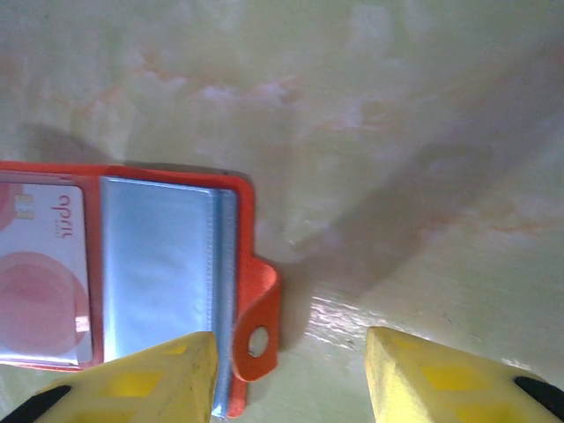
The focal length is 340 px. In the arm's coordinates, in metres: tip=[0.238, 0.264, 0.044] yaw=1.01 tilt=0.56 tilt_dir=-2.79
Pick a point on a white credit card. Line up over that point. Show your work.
White credit card: at (44, 275)
Where the gripper would land: (331, 305)
Error right in the image ≈ -0.130 m
Error up in the image ≈ 0.004 m
Image right, in the arm's axes = (cos(yaw), sin(yaw)) = (cos(1.01), sin(1.01)) = (0.532, 0.847)
Image up, in the arm's axes = (-sin(yaw), cos(yaw)) = (-0.847, 0.532)
Move = error right * image right + error up * image up = -0.130 * (0.532, 0.847) + 0.004 * (-0.847, 0.532) = (-0.073, -0.108) m
Goal = tip + move = (0.238, 0.264) + (-0.073, -0.108) = (0.165, 0.156) m
Distance to move = sqrt((-0.073)^2 + (-0.108)^2) = 0.130 m
Lined up before moving (within 0.02 m)? 0.130 >= 0.02, so no
